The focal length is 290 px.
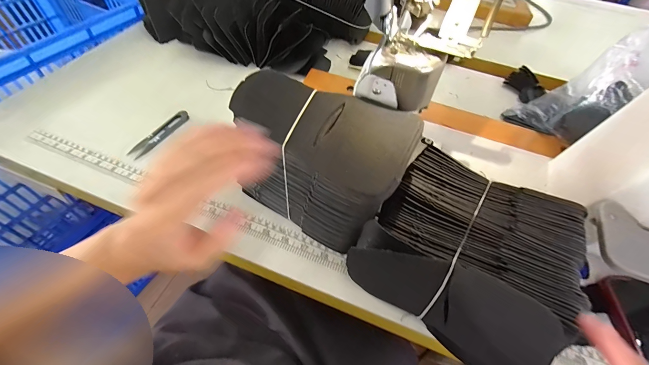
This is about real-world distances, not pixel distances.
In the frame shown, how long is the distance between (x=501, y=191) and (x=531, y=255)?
7.0 cm

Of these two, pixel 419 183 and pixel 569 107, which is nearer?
pixel 419 183

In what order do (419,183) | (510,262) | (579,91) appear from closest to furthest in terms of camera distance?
(510,262)
(419,183)
(579,91)

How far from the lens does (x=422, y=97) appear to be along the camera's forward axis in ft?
0.937

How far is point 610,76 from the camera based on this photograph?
36.9 cm

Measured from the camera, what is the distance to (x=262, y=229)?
13.89 inches

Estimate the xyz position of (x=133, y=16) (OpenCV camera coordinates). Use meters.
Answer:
(-0.403, -0.350, 0.605)

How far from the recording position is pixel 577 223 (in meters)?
0.265

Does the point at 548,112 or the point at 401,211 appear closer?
the point at 401,211

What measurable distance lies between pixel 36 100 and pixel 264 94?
429mm

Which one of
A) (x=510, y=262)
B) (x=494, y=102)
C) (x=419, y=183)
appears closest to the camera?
(x=510, y=262)

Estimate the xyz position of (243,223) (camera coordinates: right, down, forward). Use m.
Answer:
(-0.100, 0.051, 0.352)

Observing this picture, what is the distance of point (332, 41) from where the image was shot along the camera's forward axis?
612 millimetres

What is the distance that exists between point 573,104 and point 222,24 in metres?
0.556

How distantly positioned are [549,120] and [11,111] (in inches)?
32.32

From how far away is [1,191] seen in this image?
538 millimetres

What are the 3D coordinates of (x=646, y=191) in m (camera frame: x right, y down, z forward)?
(0.293, 0.008, 0.262)

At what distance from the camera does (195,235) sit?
0.635ft

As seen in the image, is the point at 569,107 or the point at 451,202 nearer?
the point at 451,202

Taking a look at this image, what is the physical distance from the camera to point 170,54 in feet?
1.796

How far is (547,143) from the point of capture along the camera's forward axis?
43.1 cm

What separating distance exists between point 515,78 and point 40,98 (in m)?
0.822

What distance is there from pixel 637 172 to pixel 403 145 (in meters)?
0.224
